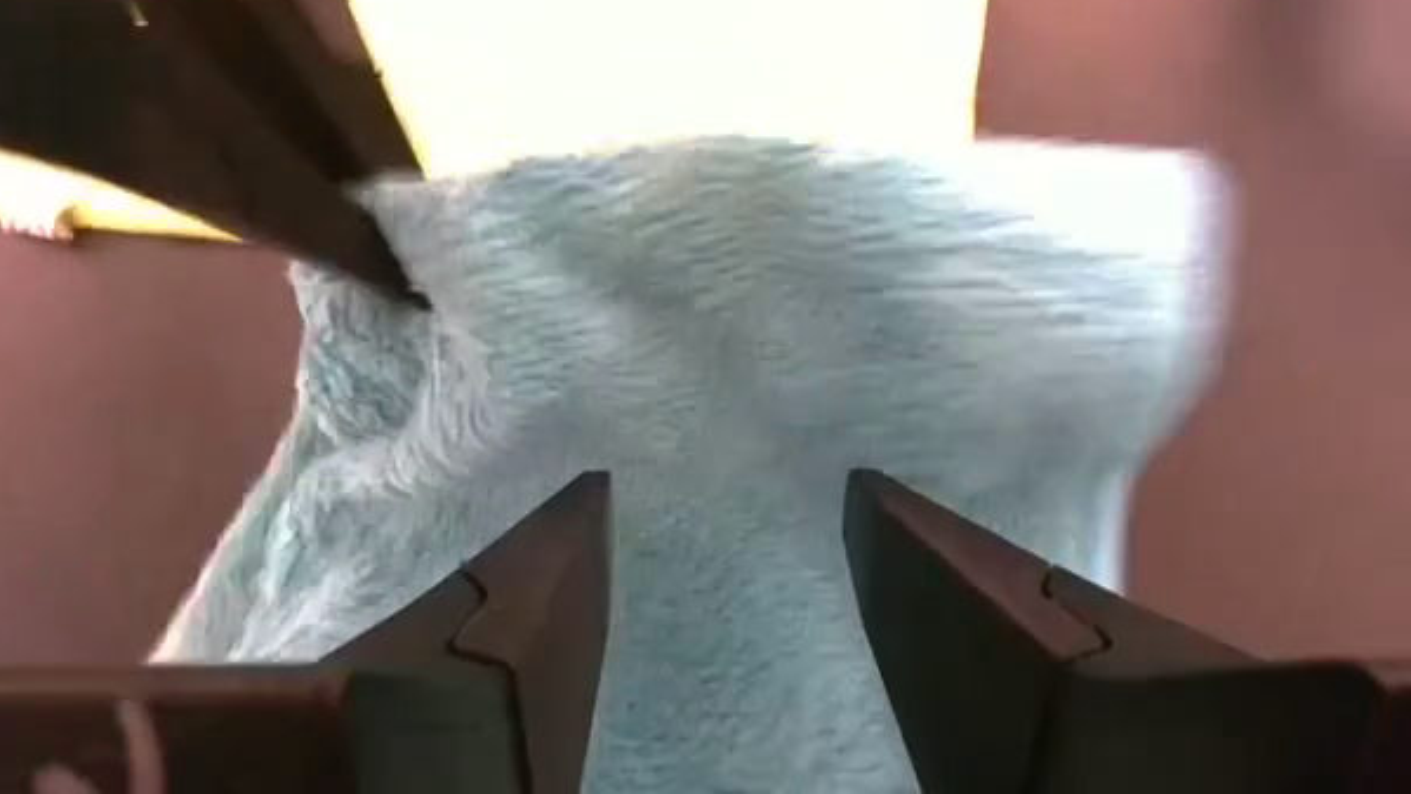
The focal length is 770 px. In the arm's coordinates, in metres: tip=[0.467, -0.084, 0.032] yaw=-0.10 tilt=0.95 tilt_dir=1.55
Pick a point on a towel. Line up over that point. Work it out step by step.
Towel: at (743, 314)
Going straight down, the gripper lands at: (739, 566)
Error right in the picture: about 0.003 m
Error up in the picture: about 0.033 m
Picture right, in the arm's axes = (cos(yaw), sin(yaw)) = (cos(-0.10), sin(-0.10)) = (0.995, -0.100)
Picture up, in the arm's axes = (-sin(yaw), cos(yaw)) = (0.100, 0.995)
Move = error right * picture right + error up * picture up = 0.003 * (0.995, -0.100) + 0.033 * (0.100, 0.995) = (0.006, 0.033) m
Target = tip + move = (0.467, -0.084) + (0.006, 0.033) = (0.473, -0.051) m
Length of the move = sqrt(0.006^2 + 0.033^2) = 0.034 m
Lined up already (within 0.02 m)? 0.034 >= 0.02, so no
